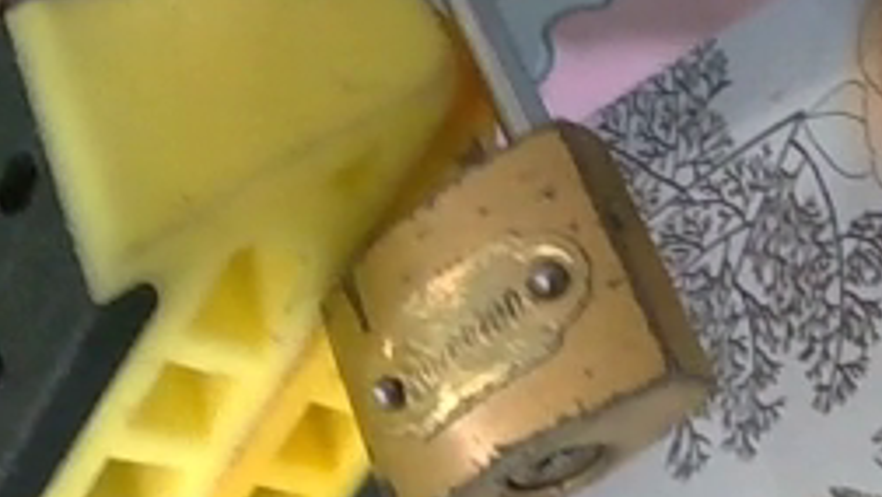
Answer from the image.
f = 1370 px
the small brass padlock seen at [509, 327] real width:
3.0 cm.
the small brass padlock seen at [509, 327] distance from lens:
11.4 cm.
